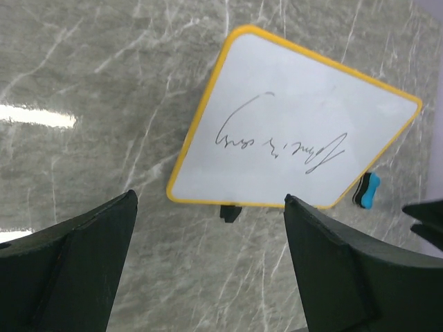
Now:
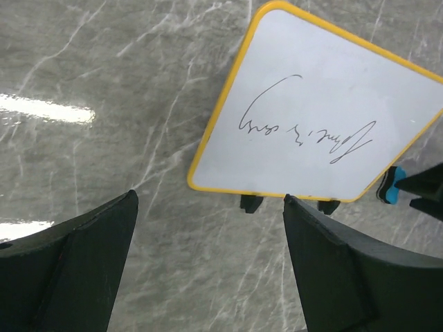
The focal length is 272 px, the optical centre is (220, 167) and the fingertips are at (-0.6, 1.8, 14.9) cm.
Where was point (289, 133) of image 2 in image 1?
[265, 146]
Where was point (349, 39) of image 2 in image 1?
[318, 59]
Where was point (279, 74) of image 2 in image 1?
[252, 92]
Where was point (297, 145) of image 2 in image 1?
[273, 157]
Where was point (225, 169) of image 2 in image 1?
[204, 181]
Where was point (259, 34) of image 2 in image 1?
[232, 57]
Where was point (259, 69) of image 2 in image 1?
[234, 88]
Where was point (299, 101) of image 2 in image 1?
[273, 116]
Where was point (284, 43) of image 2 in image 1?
[256, 64]
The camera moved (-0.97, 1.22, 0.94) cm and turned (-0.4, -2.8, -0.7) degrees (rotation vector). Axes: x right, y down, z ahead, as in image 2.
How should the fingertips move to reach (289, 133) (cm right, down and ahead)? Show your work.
Same point in image 1: (265, 146)
Lens distortion: small, but the point shifts too little to triangulate reliably
Estimated depth: about 30.4 cm
Right of the camera = (x - centre x) * depth / focal length = (289 - 220) * 30.4 / 272 = 7.7 cm
Down from the camera = (y - centre y) * depth / focal length = (133 - 167) * 30.4 / 272 = -3.8 cm
Offset = (right, down, depth) - fingertips = (7.7, -3.8, 30.4) - (-0.6, 1.8, 14.9) = (8.3, -5.6, 15.5) cm
If I closed now, would that point be between the fingertips? no
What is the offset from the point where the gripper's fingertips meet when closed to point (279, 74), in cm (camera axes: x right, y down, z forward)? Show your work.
Same point in image 1: (252, 92)
Lens distortion: small
With the camera's turn undone = (252, 92) rotated by (0.4, 2.8, 0.7) degrees = (267, 90)
Disparity in y = 90 - 74 = 16 px
Pixels from centre = 90 - 167 = -77 px
Depth = (focal length * move down - pixels from centre * move ahead) / disparity = (272 * 1.22 - (-77) * 0.94) / 16 = (331.84 - (-72.38)) / 16 = 404.22 / 16 = 25.3 cm
Right of the camera = (x - centre x) * depth / focal length = (279 - 220) * 25.3 / 272 = 5.5 cm
Down from the camera = (y - centre y) * depth / focal length = (74 - 167) * 25.3 / 272 = -8.7 cm
Offset = (right, down, depth) - fingertips = (5.5, -8.7, 25.3) - (-0.6, 1.8, 14.9) = (6.1, -10.5, 10.4) cm
If I closed now, would that point be between the fingertips? no
